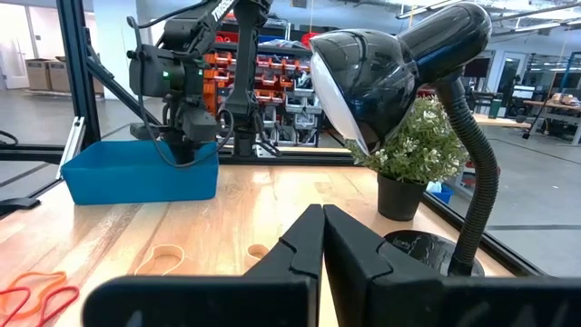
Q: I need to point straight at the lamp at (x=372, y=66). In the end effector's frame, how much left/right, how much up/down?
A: right by 0.060 m, then up by 0.046 m
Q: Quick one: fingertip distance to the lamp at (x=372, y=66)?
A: 0.194 m
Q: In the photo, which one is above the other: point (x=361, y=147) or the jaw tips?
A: point (x=361, y=147)
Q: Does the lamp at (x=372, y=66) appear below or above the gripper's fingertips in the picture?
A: above
